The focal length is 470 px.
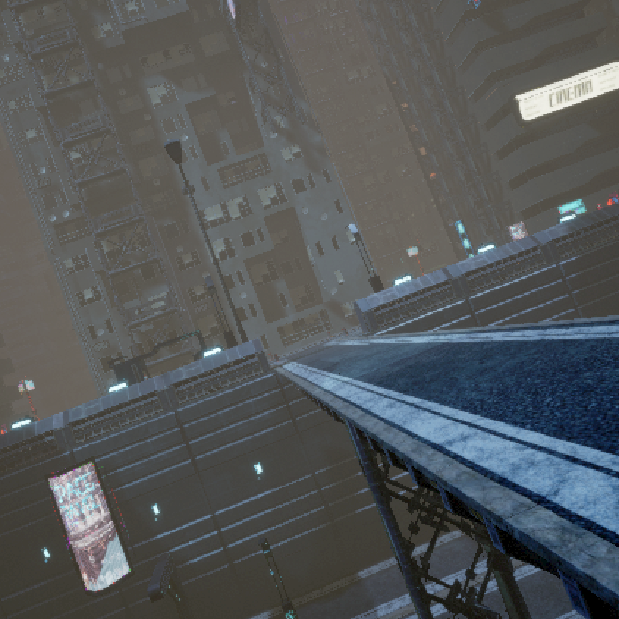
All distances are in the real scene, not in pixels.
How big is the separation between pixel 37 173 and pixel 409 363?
40.1m

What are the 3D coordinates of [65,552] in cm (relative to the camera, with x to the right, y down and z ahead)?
(-1326, 1312, 2420)

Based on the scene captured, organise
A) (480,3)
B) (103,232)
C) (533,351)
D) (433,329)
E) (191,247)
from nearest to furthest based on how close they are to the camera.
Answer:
(533,351), (433,329), (103,232), (191,247), (480,3)

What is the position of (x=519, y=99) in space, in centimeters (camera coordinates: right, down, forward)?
(1775, -1799, 4203)

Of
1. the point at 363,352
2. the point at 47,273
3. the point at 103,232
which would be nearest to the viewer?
the point at 363,352

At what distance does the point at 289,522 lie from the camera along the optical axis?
84.9 feet

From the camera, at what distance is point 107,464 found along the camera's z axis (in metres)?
24.7

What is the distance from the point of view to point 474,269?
29182 mm

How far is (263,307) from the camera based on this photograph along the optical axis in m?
42.4

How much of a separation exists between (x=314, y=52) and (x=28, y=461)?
66785mm

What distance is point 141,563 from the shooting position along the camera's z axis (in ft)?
80.5

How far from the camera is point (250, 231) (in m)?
41.3

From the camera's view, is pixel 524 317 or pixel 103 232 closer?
pixel 524 317

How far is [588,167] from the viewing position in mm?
43361

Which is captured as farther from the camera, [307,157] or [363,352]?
[307,157]

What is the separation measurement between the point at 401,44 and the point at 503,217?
22430mm

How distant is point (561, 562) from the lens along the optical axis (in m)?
2.88

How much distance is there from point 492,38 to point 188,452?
4321 cm

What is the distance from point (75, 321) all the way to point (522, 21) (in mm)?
47343

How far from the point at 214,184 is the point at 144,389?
21880 mm

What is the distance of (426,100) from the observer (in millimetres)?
49081

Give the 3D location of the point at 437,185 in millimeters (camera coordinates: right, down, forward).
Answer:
(14333, -14123, 55094)

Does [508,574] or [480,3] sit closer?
[508,574]
